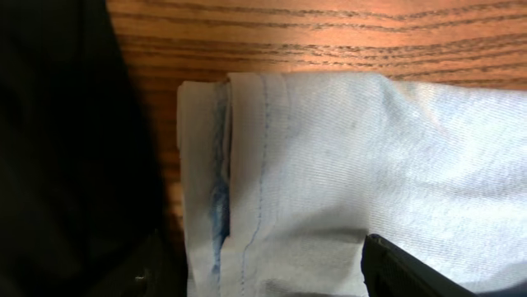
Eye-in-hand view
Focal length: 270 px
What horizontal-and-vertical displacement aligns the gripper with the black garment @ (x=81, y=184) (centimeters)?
left: 6 cm, up: 2 cm
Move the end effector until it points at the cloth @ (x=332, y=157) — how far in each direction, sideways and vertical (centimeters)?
right: 3 cm, up: 3 cm
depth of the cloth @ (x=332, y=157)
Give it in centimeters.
10 cm
